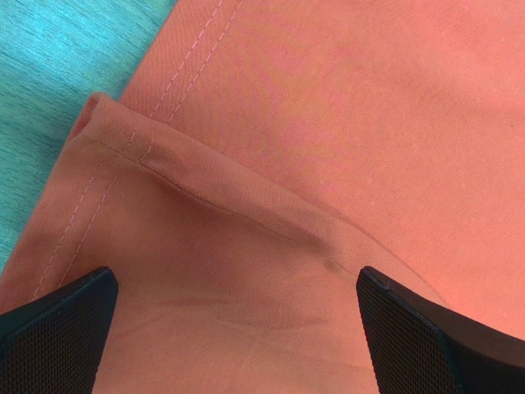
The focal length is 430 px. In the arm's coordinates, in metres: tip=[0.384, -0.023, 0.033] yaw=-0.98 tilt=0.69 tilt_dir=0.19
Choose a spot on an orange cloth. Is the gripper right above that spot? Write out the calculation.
Orange cloth: at (412, 128)
Spot straight below the gripper: (222, 261)
Error right in the image ~ 0.080 m
Error up in the image ~ 0.050 m
Image right, in the arm's axes = (cos(yaw), sin(yaw)) = (cos(-0.98), sin(-0.98)) = (0.557, -0.830)
Image up, in the arm's axes = (-sin(yaw), cos(yaw)) = (0.830, 0.557)
Move = error right * image right + error up * image up = 0.080 * (0.557, -0.830) + 0.050 * (0.830, 0.557) = (0.086, -0.039) m
New position = tip + move = (0.384, -0.023) + (0.086, -0.039) = (0.470, -0.062) m
Length of the move = sqrt(0.086**2 + (-0.039)**2) = 0.094 m
Lined up (within 0.02 m)? 0.094 >= 0.02, so no
